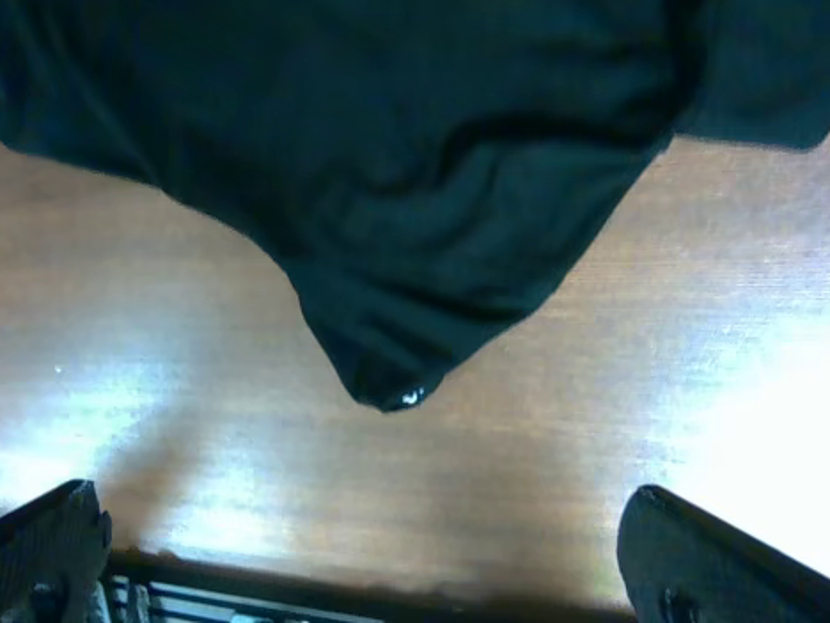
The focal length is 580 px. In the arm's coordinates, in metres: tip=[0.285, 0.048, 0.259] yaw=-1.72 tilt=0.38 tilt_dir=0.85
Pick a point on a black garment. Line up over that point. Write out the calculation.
Black garment: at (415, 128)
Spot straight below the gripper: (505, 267)
Error right in the image ≈ -0.056 m
Error up in the image ≈ 0.078 m
Image right, in the arm's axes = (cos(yaw), sin(yaw)) = (cos(-1.72), sin(-1.72)) = (-0.149, -0.989)
Image up, in the arm's axes = (-sin(yaw), cos(yaw)) = (0.989, -0.149)
Move = error right × image right + error up × image up = -0.056 × (-0.149, -0.989) + 0.078 × (0.989, -0.149) = (0.085, 0.044) m
New position = tip + move = (0.285, 0.048) + (0.085, 0.044) = (0.370, 0.092) m
Distance to move = √(0.085² + 0.044²) = 0.096 m
Lined up to begin with (within 0.02 m)? 0.096 ≥ 0.02, so no
